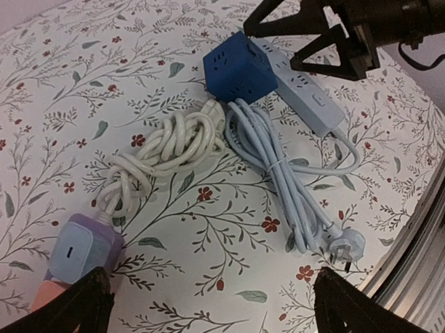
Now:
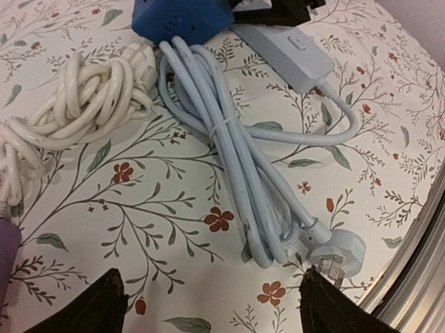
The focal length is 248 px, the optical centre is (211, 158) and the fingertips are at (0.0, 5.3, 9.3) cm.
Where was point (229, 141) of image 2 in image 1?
[281, 175]
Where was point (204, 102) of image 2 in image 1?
[265, 149]
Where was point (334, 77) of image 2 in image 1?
[344, 122]
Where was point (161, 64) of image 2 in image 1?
[227, 117]
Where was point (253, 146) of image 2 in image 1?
[295, 178]
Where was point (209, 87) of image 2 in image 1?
[267, 138]
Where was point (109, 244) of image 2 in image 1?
[198, 243]
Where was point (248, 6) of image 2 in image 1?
[282, 68]
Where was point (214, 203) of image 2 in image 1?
[267, 214]
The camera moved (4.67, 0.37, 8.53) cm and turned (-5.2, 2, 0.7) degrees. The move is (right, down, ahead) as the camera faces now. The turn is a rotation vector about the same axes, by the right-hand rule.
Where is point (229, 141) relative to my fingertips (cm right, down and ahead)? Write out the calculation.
Match in image 1: (281, 175)
Lens distortion: small
Without the rotation = (281, 175) rotated by (5.2, -2, -0.7) degrees = (272, 152)
Parallax in x = 272 − 229 = 43 px
Pixels from centre = 272 − 211 = 61 px
Depth = (focal length × move right − pixels from centre × move ahead) / parallax = (248 × 4.67 − 61 × 8.53) / 43 = (1158.16 − 520.33) / 43 = 637.83 / 43 = 14.8 cm
Right of the camera = (x − centre x) × depth / focal length = (229 − 211) × 14.8 / 248 = 1.1 cm
Down from the camera = (y − centre y) × depth / focal length = (141 − 158) × 14.8 / 248 = -1.0 cm
From the fingertips = (right, down, depth) − fingertips = (1.1, -1.0, 14.8) − (0.0, 5.3, 9.3) = (1.1, -6.3, 5.5) cm
Is that point where the fingertips would close? no
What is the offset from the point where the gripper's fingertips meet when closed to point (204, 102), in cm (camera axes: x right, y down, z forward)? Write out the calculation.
Match in image 1: (265, 149)
Lens distortion: small
Without the rotation = (265, 149) rotated by (5.2, -2, -0.7) degrees = (256, 126)
Parallax in x = 256 − 204 = 52 px
Pixels from centre = 256 − 211 = 45 px
Depth = (focal length × move right − pixels from centre × move ahead) / parallax = (248 × 4.67 − 45 × 8.53) / 52 = (1158.16 − 383.85) / 52 = 774.31 / 52 = 14.9 cm
Right of the camera = (x − centre x) × depth / focal length = (204 − 211) × 14.9 / 248 = -0.4 cm
Down from the camera = (y − centre y) × depth / focal length = (102 − 158) × 14.9 / 248 = -3.4 cm
From the fingertips = (right, down, depth) − fingertips = (-0.4, -3.4, 14.9) − (0.0, 5.3, 9.3) = (-0.4, -8.7, 5.6) cm
Is that point where the fingertips would close? no
